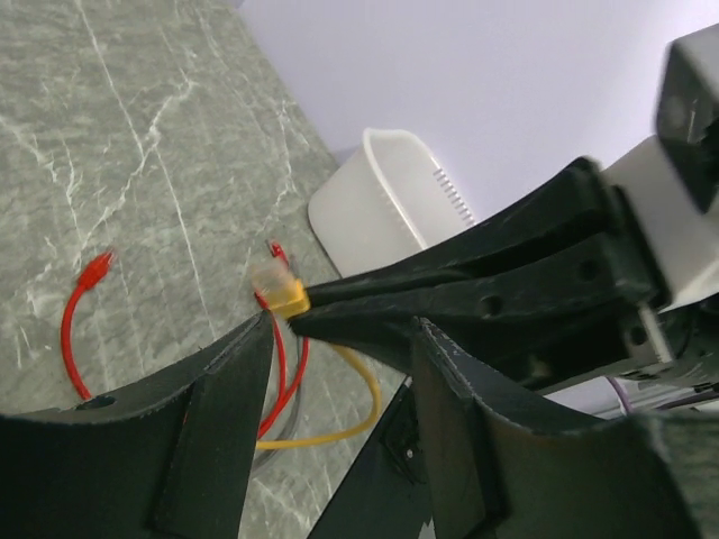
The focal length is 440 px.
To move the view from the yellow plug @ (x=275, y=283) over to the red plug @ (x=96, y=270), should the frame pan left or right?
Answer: Left.
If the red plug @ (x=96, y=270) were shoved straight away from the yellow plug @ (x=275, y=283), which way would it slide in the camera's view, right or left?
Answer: Left.
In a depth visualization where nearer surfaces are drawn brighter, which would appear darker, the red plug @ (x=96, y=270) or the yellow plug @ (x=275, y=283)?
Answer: The red plug.
